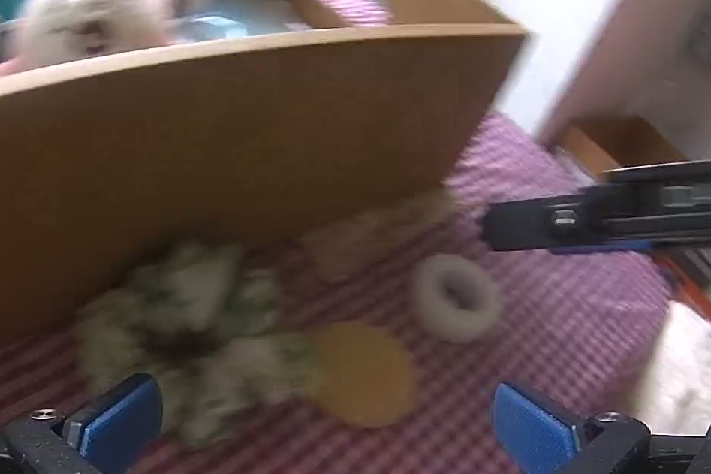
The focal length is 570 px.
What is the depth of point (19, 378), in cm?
18.9
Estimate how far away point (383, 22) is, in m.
0.352
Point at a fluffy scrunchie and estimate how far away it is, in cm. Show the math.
Pixel: (207, 328)
Edge pixels: (143, 264), (233, 422)
Apparent span = √((233 - 143)² + (422 - 264)²) = 182 px
Actual span ≈ 6.8 cm
Distance = focal length · actual span / apparent span = 570 · 6.8 / 182 = 21.3 cm
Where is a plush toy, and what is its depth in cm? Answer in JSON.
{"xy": [94, 16], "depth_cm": 22.4}
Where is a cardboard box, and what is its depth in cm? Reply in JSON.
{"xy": [117, 178], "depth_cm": 17.2}
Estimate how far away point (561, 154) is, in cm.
110.7
